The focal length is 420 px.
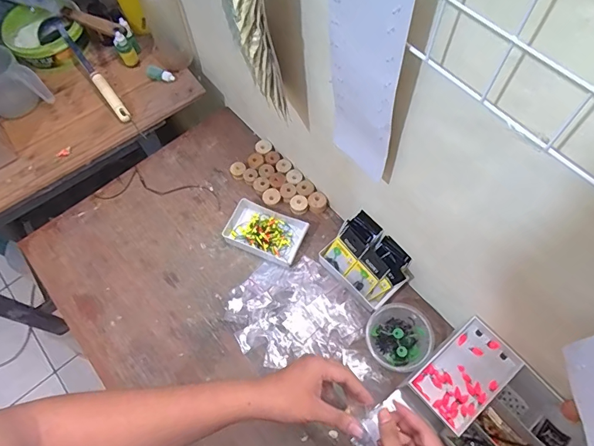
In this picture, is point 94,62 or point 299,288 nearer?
point 299,288

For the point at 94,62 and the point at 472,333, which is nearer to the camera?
the point at 472,333

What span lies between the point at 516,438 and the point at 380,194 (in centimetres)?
41.3

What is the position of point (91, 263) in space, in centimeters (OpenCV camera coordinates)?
(-38.3, 7.5, 78.0)

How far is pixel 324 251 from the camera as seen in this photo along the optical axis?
74.5 centimetres

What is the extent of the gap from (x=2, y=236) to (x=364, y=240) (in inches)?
46.67

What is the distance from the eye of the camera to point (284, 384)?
50.9cm

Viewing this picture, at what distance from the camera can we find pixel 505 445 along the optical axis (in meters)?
0.608

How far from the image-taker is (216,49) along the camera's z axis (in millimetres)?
851

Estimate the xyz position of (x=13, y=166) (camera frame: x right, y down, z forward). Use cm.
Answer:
(-52.5, -10.4, 77.5)

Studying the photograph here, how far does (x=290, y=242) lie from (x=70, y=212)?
0.439 metres

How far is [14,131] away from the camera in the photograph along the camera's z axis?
810 mm

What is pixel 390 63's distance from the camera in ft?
1.218

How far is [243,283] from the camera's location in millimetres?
742

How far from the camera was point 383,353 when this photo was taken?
2.211ft

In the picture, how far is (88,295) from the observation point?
2.453 feet

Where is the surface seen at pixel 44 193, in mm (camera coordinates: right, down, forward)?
(-478, -56, 793)

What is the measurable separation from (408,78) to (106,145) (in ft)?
2.005

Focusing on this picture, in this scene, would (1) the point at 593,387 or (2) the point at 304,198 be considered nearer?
(1) the point at 593,387

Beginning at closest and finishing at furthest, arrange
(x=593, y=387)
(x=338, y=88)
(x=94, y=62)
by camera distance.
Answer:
(x=593, y=387), (x=338, y=88), (x=94, y=62)

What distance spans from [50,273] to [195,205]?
289 mm

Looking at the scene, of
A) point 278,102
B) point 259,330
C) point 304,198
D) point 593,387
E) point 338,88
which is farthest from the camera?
point 304,198

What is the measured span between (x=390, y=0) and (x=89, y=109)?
2.292 feet
